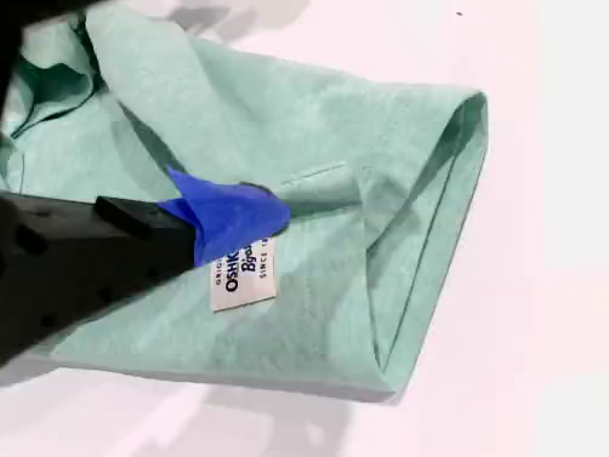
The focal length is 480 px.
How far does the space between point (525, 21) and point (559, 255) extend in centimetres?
5.9

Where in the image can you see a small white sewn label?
[244,278]

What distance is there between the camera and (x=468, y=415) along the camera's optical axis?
9.0 centimetres

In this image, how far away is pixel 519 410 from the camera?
0.285 ft

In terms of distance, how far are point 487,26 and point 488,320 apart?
73mm

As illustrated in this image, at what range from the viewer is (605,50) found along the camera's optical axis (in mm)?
106

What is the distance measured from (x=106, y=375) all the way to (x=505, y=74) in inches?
5.13

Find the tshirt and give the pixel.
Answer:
[313,212]

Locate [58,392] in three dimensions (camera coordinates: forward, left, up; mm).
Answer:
(137, 72, -48)

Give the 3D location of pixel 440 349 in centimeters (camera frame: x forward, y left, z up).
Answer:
(9.7, -2.8, -2.5)

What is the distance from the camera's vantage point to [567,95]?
10.5 centimetres

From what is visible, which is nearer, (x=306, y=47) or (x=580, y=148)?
(x=580, y=148)

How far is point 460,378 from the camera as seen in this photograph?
0.305 feet

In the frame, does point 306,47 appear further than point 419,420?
Yes

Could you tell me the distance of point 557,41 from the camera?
0.110 m

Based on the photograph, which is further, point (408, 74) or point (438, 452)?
point (408, 74)

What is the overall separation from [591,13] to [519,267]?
6.3 cm

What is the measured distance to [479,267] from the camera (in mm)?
100

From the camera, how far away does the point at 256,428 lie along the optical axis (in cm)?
10.6
